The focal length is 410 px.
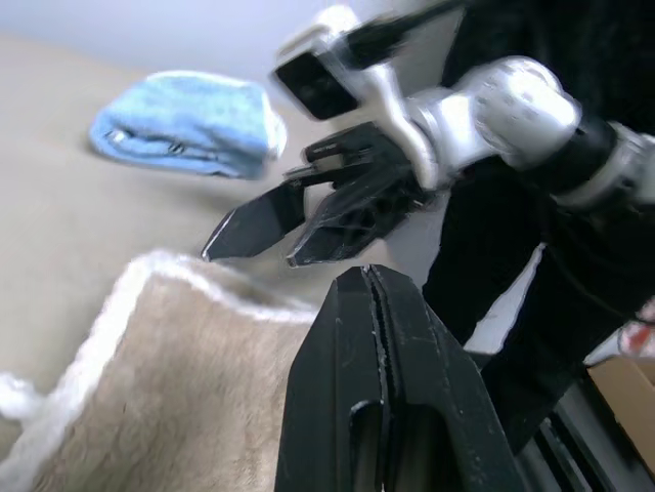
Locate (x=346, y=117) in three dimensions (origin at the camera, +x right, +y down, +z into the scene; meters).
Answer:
(0.011, -0.078, 0.239)

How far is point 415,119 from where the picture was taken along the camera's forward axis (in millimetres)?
241

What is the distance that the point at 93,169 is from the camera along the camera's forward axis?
33.3 cm

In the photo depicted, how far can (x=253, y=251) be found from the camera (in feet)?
0.70

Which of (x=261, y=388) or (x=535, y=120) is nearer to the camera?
(x=261, y=388)

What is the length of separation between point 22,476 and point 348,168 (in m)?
0.18

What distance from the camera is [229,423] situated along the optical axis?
6.50 inches

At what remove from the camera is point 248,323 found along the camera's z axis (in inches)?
8.14

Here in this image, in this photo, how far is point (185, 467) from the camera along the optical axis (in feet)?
0.48

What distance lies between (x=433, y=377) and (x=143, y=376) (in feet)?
0.47

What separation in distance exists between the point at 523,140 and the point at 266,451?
8.92 inches

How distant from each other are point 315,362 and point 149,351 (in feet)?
0.44

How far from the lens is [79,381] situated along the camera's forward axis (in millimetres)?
162

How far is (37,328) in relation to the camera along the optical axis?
192 mm

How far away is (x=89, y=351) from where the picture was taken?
17.1 cm

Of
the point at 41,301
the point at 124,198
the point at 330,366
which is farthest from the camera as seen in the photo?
the point at 124,198

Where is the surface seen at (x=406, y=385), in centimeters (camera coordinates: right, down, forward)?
(1.2, 2.1, 6.1)

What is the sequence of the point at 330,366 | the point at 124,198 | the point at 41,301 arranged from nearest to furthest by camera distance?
1. the point at 330,366
2. the point at 41,301
3. the point at 124,198

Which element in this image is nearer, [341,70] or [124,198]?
[341,70]

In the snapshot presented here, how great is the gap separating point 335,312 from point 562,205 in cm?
27.6

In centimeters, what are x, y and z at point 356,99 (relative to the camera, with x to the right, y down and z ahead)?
(1.6, -8.3, 22.6)

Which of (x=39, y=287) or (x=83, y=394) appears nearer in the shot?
(x=83, y=394)

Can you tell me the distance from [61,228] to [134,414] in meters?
0.16
